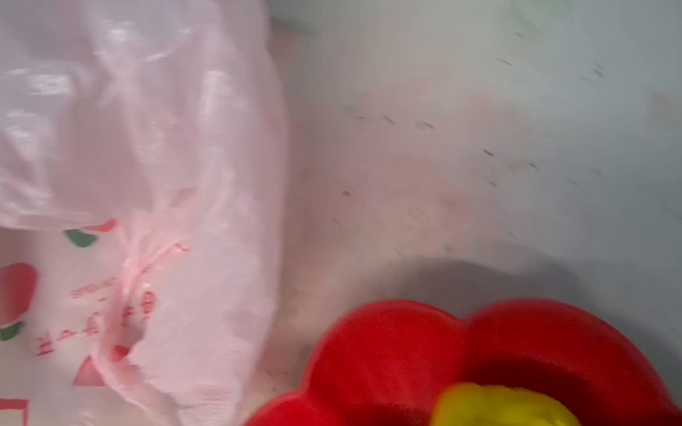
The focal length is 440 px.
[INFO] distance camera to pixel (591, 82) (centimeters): 31.7
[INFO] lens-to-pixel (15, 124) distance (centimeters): 19.7
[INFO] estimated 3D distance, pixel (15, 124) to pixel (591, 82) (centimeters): 34.8
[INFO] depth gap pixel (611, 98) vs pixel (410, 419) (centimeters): 6.2
